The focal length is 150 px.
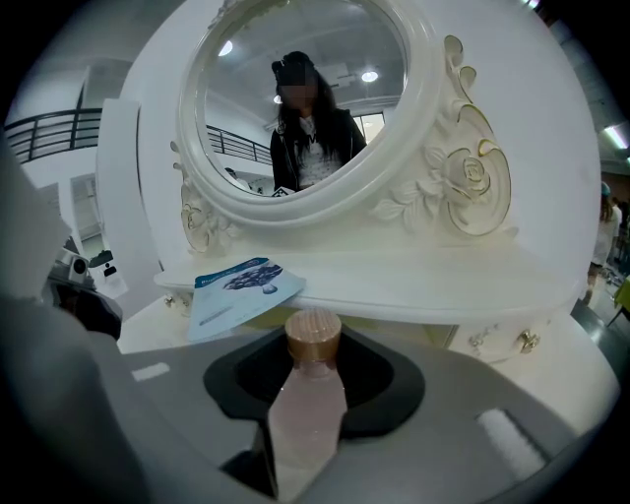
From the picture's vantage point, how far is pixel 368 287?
0.130 metres

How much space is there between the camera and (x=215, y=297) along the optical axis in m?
0.136

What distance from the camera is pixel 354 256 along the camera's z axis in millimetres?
196

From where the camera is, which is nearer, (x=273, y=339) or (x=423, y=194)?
(x=273, y=339)

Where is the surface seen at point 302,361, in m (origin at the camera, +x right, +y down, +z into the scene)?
(-0.009, 0.078, 0.089)

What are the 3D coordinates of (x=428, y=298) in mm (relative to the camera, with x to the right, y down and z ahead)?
(91, 39, 100)

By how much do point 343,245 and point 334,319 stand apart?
130mm

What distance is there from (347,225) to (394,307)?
0.126 meters

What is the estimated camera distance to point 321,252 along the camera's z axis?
0.739ft

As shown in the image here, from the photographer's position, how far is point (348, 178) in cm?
16.5

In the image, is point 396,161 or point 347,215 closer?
point 396,161

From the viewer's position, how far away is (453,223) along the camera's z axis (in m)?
0.146

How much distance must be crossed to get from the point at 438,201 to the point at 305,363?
0.715 feet

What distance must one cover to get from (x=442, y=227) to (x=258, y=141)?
208.38 inches

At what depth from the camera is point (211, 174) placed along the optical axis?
242 mm

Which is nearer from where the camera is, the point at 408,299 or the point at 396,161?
the point at 408,299

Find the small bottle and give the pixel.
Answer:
[307,413]

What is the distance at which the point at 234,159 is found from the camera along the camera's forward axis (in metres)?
3.652
